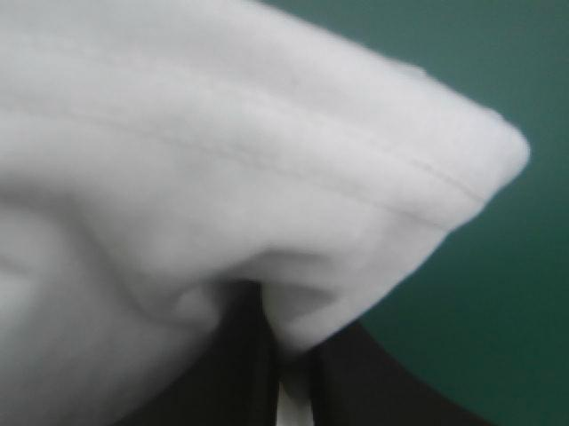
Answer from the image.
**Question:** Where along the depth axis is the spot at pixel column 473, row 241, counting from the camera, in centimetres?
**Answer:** I'd estimate 15.2 centimetres.

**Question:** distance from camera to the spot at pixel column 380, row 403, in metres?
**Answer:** That's 0.064 metres.

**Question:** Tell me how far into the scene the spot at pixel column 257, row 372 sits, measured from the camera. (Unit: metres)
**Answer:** Depth: 0.075 metres.

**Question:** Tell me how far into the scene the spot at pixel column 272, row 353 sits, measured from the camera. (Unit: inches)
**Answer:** The depth is 3.5 inches.

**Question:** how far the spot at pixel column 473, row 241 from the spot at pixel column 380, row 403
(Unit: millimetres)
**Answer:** About 103 millimetres apart.

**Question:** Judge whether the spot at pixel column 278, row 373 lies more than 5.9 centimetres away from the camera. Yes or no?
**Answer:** Yes

